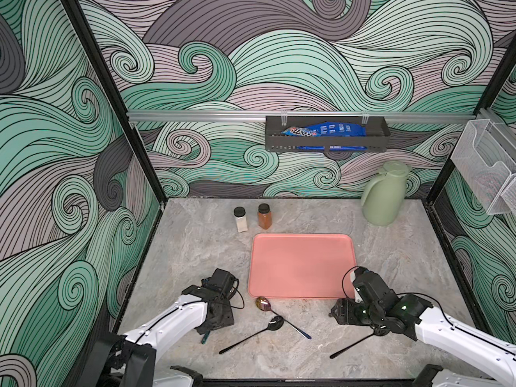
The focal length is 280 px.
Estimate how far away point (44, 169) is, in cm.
66.4
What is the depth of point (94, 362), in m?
0.425
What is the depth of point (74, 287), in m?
0.756
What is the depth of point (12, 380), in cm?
58.4
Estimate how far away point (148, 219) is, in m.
1.164
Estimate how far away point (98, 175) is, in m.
0.852
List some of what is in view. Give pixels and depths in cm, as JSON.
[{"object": "white spice jar", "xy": [239, 212], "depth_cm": 105.9}, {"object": "orange spice jar", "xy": [265, 214], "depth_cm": 107.7}]
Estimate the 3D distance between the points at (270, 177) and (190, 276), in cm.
50.9
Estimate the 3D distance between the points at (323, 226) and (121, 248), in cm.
73.9
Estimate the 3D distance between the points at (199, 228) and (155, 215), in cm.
24.9
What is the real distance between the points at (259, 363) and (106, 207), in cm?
67.1
